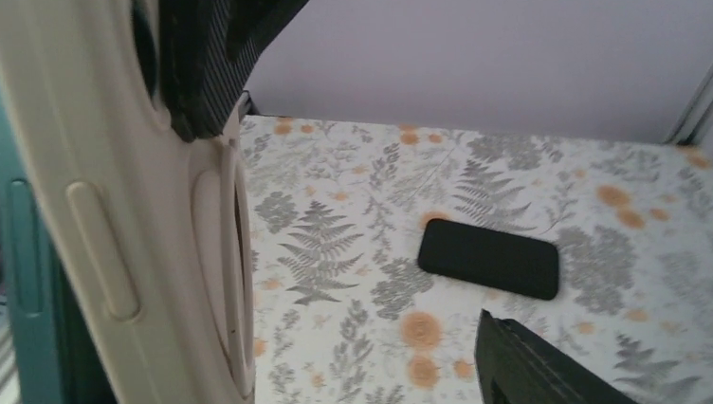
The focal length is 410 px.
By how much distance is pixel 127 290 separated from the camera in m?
0.053

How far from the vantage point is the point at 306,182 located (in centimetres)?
57.2

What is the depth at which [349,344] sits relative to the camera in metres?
0.397

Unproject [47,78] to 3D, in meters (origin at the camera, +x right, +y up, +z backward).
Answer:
(-0.034, 0.014, -0.044)

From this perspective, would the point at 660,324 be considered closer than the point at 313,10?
Yes

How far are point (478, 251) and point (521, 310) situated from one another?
0.075 meters

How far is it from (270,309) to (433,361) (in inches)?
6.87

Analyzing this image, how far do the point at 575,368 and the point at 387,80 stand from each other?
653mm

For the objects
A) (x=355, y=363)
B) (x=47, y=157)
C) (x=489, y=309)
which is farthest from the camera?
(x=489, y=309)

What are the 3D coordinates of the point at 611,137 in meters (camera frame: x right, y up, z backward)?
(0.431, 0.110, -0.685)

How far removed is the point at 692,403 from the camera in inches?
13.36

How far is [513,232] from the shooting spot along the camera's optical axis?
1.579 feet

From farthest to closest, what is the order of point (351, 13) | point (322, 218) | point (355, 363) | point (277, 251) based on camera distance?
point (351, 13) > point (322, 218) > point (277, 251) > point (355, 363)

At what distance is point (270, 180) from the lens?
22.82 inches

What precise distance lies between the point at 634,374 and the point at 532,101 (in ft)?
1.448

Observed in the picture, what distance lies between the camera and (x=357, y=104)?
2.367 ft

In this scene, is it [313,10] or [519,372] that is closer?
[519,372]

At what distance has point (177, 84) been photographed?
6.9cm

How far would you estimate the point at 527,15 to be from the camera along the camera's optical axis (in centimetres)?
57.1

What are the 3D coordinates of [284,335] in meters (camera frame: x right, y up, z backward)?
(-0.072, -0.134, -0.409)

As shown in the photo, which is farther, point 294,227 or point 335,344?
point 294,227
